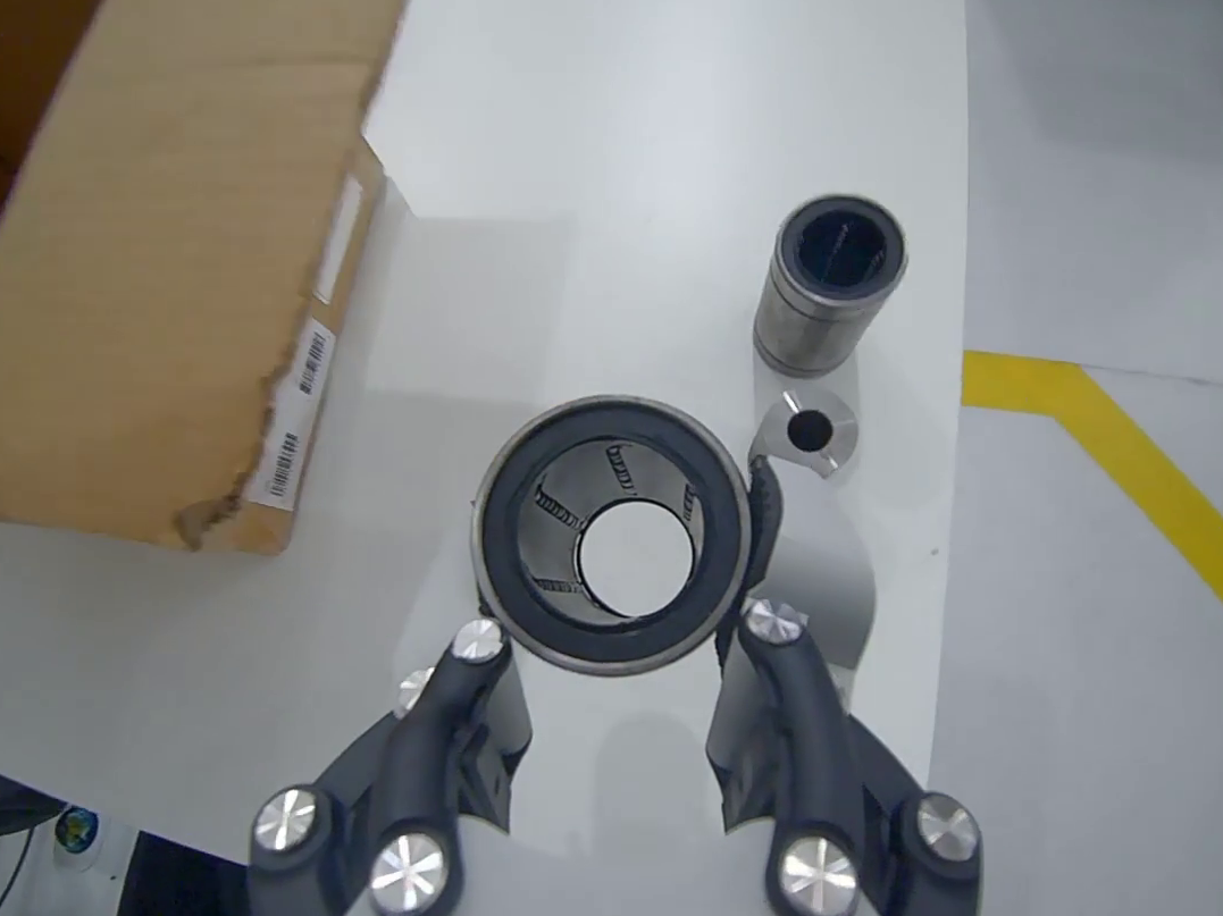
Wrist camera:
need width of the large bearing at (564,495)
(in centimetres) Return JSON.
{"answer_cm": 5.1}

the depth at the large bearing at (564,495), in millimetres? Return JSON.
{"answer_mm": 115}

